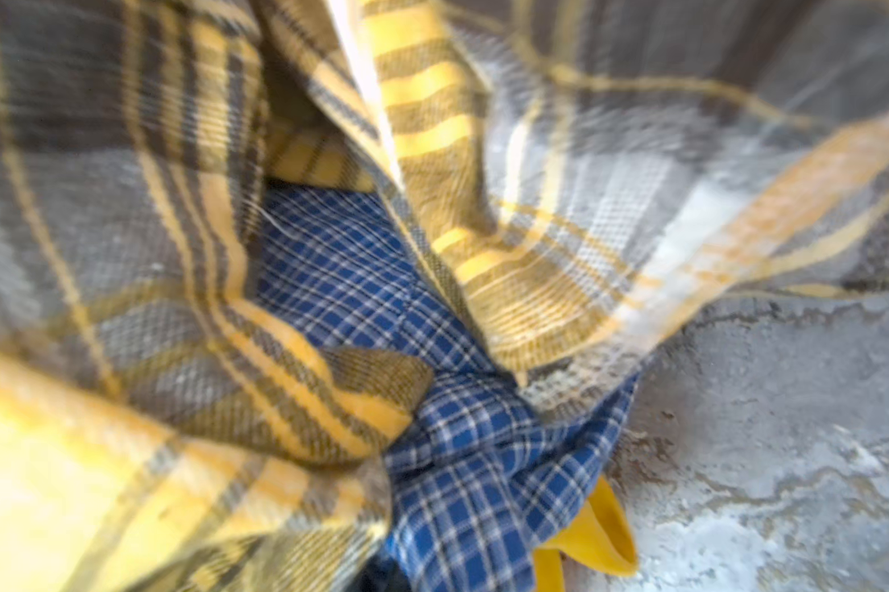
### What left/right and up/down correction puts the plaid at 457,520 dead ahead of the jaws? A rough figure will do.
0 inches right / 1 inch up.

